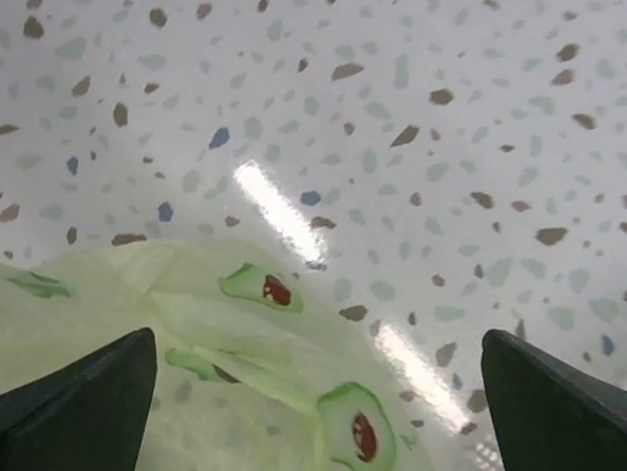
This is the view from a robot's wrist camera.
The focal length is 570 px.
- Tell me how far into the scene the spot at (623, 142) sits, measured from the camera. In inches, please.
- 17.6 inches.
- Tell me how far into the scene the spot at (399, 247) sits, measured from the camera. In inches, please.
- 17.0 inches.
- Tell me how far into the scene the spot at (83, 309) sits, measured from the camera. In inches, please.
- 11.4 inches.
